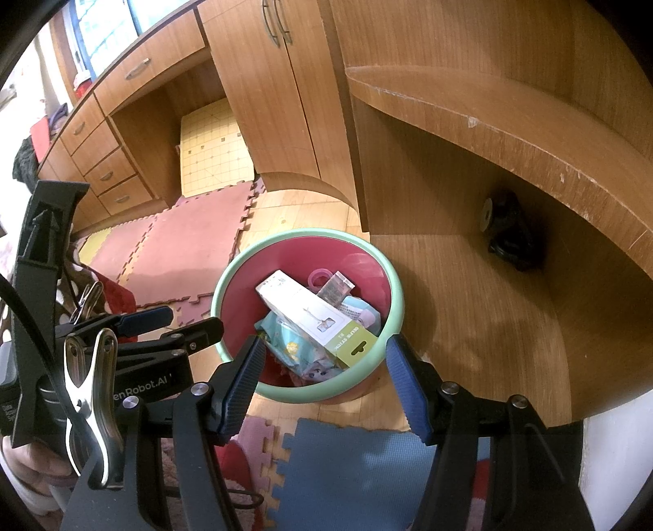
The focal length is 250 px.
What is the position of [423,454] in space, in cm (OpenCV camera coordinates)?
(17.2, 31.7, 33.6)

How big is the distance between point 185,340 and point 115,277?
1.133 meters

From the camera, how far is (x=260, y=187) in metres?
0.955

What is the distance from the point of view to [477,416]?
0.205 feet

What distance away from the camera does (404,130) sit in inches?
12.70

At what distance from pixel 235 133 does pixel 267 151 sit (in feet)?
1.292

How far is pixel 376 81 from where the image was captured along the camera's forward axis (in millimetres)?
168

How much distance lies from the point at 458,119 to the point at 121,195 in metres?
1.554

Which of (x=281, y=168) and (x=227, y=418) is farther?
(x=281, y=168)

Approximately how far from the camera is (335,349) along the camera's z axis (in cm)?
32.6

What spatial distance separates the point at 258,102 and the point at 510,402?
0.783m

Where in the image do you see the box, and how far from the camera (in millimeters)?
(314, 317), 368 millimeters

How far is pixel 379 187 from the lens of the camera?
1.376 ft

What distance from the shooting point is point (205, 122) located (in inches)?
38.12

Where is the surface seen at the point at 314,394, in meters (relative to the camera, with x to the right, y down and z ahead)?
(-0.014, 0.138, 0.268)

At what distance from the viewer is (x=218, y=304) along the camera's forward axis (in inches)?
14.09

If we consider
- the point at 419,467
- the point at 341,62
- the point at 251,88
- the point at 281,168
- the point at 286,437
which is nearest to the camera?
the point at 341,62

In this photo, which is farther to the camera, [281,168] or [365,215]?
[281,168]
